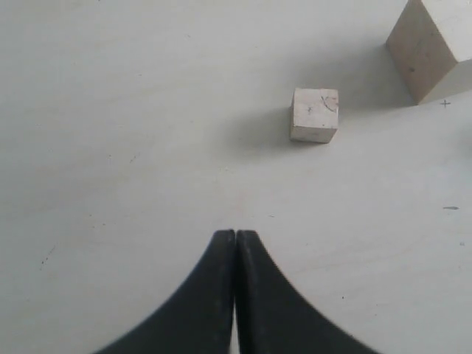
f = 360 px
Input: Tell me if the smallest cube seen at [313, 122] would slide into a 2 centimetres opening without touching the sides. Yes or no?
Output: No.
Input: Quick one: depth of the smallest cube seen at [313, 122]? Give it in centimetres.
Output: 32.9 centimetres.
